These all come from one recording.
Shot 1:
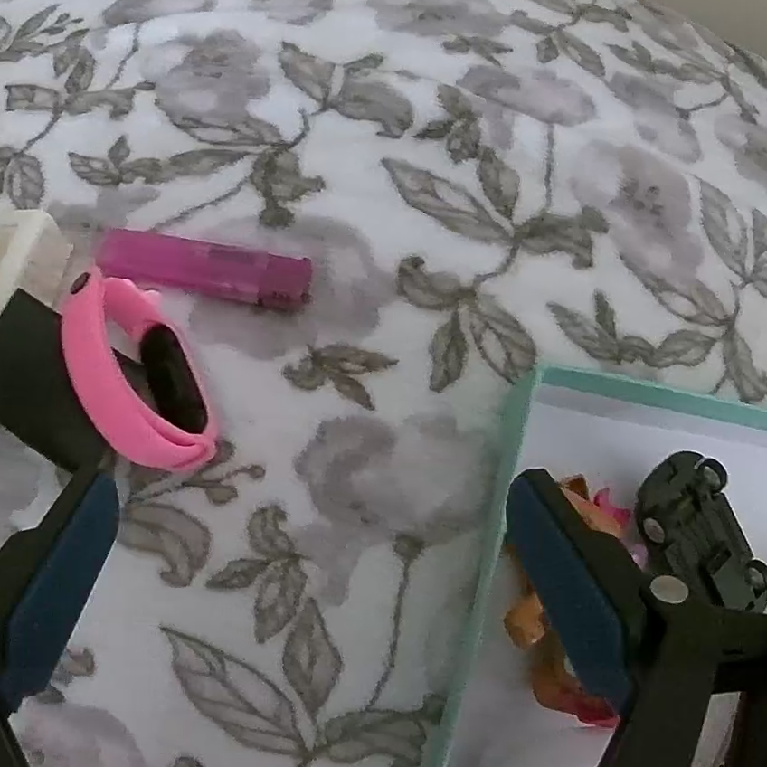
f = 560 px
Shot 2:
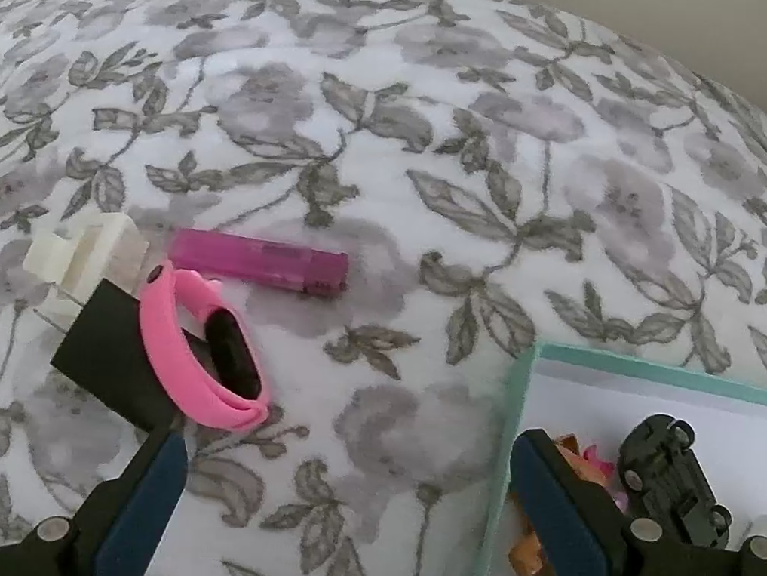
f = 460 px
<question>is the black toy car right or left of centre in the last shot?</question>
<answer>right</answer>
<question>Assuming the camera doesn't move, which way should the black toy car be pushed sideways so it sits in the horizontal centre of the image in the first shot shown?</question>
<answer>left</answer>
